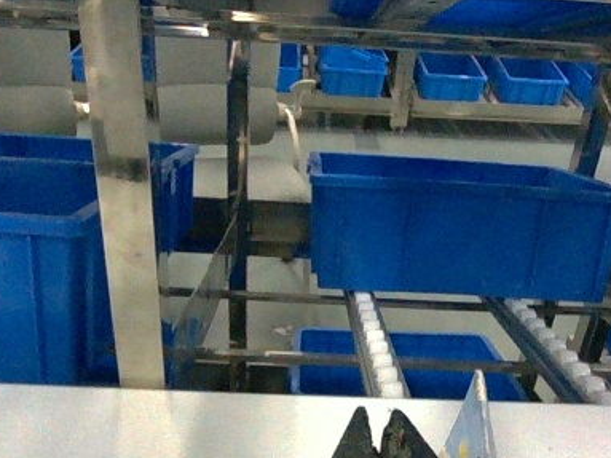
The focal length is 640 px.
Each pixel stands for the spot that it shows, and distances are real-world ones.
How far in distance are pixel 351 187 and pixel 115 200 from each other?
1.558 ft

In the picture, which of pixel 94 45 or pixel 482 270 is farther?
pixel 482 270

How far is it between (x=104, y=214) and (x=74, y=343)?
183mm

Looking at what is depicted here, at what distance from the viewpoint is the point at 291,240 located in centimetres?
122.2

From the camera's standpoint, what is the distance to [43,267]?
55.2cm

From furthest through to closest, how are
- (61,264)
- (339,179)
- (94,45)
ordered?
(339,179), (61,264), (94,45)

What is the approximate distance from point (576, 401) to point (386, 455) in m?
0.67

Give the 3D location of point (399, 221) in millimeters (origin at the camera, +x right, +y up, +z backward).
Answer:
(133, 10, -898)

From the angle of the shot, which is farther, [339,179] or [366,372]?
[339,179]

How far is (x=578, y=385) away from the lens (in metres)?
0.68

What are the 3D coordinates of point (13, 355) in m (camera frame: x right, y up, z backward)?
(-0.265, -0.115, -0.575)

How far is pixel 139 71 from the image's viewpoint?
414 mm

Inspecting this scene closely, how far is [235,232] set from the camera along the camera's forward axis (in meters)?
1.13

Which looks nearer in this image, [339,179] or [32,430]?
[32,430]

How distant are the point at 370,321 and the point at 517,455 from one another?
1.202 ft

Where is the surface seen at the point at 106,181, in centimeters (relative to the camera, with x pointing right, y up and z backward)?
(-13.6, 3.2, -44.3)

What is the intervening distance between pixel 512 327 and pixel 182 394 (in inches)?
21.98

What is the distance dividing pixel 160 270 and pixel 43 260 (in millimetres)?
132

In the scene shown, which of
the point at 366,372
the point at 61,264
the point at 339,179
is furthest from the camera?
the point at 339,179

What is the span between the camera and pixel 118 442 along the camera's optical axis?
1.502ft

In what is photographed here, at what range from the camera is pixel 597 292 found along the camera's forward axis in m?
0.94

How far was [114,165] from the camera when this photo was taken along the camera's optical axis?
1.437ft

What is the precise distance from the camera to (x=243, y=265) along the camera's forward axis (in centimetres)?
122.6
